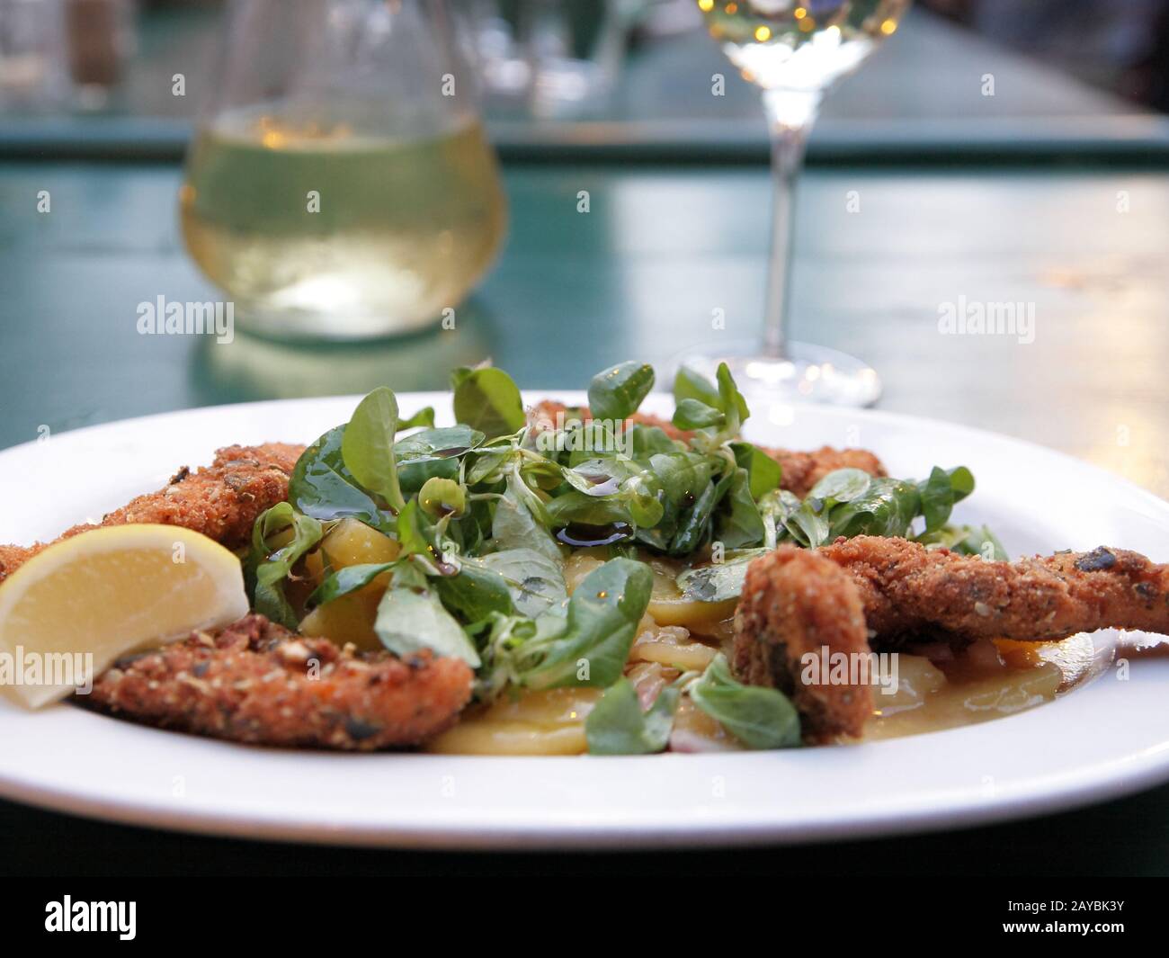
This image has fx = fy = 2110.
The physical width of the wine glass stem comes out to 0.7 centimetres.
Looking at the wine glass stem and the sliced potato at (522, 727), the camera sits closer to the sliced potato.
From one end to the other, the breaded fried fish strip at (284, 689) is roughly 8.3 centimetres.
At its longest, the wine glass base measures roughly 7.0 centimetres.
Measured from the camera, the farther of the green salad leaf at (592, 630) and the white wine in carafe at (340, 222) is the white wine in carafe.
